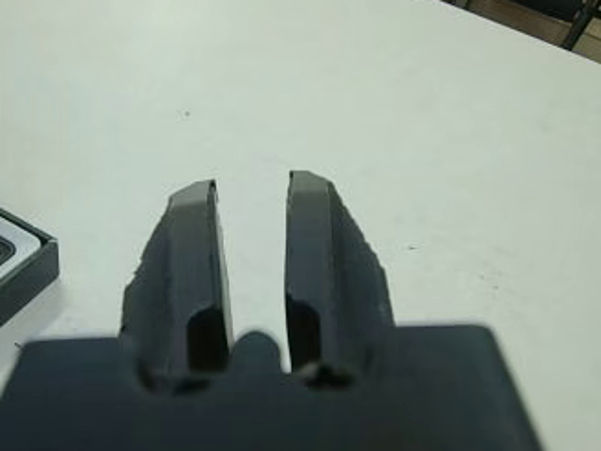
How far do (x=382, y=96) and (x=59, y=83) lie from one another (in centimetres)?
22.0

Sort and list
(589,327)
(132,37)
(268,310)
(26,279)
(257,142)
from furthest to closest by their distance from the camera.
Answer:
(132,37) → (257,142) → (589,327) → (268,310) → (26,279)

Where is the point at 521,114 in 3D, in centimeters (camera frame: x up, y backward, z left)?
(8.7, -43.2, -17.1)

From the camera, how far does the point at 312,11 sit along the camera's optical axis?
48.8 cm

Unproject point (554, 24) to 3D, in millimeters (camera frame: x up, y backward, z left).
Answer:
(850, -2344, -1071)

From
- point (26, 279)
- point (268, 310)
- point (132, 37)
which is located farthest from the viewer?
point (132, 37)

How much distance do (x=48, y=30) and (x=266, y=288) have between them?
25.0 cm

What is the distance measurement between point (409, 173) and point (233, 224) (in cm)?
12.5

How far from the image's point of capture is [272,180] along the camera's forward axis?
295mm

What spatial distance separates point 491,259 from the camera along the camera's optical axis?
0.29 meters

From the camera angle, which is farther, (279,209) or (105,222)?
(279,209)

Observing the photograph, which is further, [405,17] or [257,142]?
[405,17]

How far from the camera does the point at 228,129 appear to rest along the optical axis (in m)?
0.32

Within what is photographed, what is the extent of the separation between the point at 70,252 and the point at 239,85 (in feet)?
0.59

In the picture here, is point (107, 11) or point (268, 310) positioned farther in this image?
point (107, 11)

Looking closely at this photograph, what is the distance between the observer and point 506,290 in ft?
0.91

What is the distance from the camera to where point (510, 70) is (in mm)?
492

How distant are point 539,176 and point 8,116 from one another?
0.33m

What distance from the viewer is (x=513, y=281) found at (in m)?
0.29

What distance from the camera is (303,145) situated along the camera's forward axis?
1.076 feet

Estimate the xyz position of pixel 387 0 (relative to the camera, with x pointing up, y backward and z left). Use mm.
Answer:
(228, -553, -88)

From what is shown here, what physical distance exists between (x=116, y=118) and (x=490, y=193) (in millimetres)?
227

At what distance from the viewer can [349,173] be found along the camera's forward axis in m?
0.32
